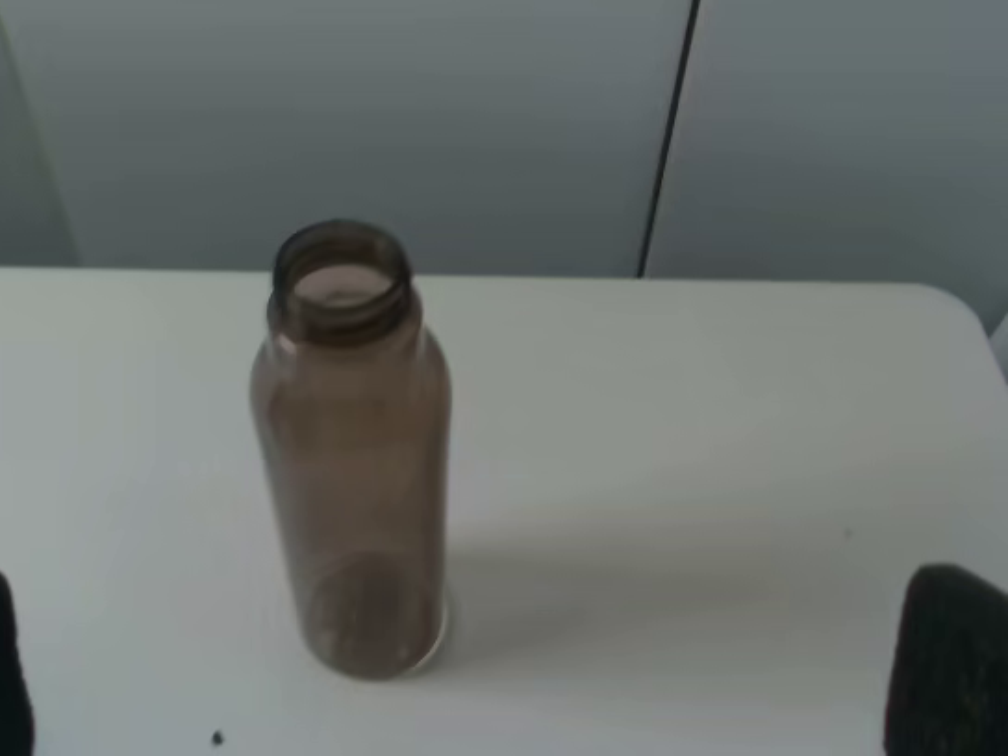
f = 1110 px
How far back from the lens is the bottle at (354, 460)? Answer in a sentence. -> I'd say 33.9 cm.
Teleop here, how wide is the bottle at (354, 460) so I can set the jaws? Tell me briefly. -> Approximately 5.9 cm.
